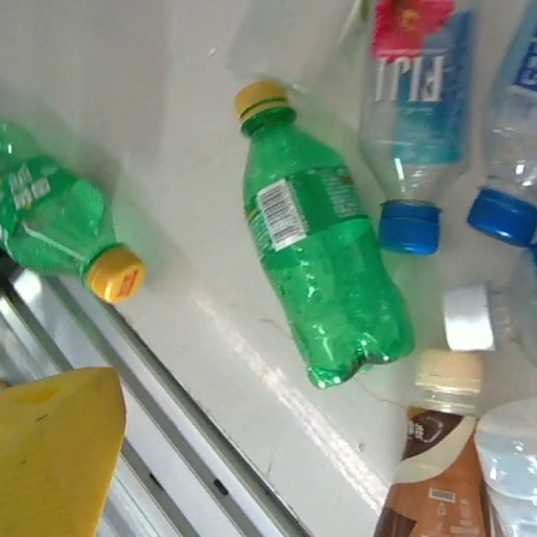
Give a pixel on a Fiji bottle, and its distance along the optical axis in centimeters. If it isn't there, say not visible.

420,92, 26.4cm

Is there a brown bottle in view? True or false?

true

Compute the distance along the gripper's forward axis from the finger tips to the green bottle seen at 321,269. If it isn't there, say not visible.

~14.6cm

